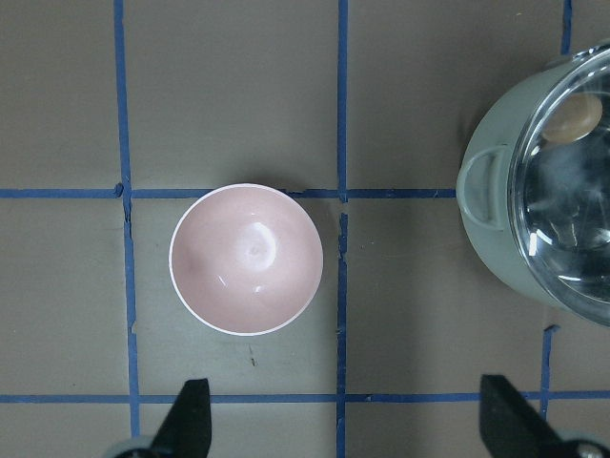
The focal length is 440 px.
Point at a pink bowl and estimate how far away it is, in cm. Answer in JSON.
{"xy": [246, 247], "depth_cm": 48.7}
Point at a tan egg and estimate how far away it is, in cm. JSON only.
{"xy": [577, 116], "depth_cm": 41.3}
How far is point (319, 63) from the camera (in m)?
0.475
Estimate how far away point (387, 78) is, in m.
0.477
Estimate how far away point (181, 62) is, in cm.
47.2
